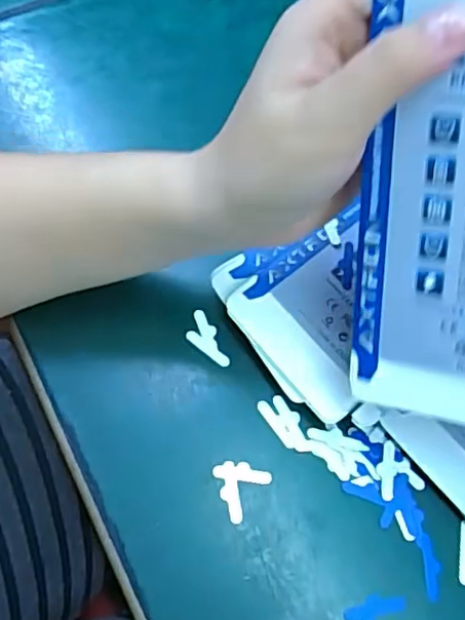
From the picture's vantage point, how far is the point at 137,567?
28.1 cm

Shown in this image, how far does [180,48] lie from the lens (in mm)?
403

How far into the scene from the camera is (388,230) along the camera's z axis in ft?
0.712

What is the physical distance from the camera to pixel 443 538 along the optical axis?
0.922 ft

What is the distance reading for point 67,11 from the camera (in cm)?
41.7

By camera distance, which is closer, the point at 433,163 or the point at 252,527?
the point at 433,163

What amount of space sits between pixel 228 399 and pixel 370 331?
0.321ft

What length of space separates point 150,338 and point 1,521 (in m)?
0.180

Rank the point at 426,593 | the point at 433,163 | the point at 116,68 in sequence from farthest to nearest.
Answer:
the point at 116,68 > the point at 426,593 > the point at 433,163

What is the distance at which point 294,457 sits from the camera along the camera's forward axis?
297 millimetres

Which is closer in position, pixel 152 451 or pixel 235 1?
pixel 152 451

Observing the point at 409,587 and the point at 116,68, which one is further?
the point at 116,68

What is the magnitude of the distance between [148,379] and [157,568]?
0.084 m

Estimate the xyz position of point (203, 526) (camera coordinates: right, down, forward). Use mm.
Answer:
(-11, 94, 287)

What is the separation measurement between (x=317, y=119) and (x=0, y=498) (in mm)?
337

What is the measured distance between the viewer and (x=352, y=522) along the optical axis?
28.5 cm

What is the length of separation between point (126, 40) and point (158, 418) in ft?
0.829

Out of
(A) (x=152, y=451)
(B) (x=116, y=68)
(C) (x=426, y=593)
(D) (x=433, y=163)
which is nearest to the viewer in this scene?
(D) (x=433, y=163)

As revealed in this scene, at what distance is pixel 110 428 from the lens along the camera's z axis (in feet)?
1.002

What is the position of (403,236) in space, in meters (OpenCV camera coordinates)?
(0.062, -0.027, 0.215)

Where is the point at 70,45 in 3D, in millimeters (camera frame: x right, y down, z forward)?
(-106, -175, 407)

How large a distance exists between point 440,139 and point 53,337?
0.214 meters

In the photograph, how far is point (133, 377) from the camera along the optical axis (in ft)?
1.038
